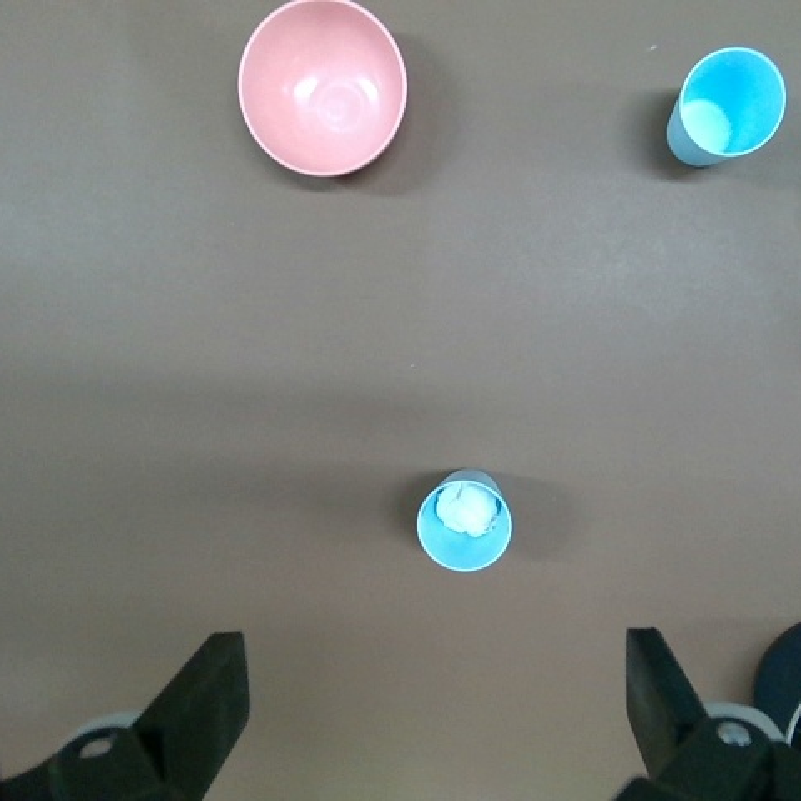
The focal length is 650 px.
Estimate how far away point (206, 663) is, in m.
0.13
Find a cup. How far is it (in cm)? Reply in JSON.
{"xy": [728, 115], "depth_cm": 53.6}
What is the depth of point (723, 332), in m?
0.57
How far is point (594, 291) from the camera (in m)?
0.57
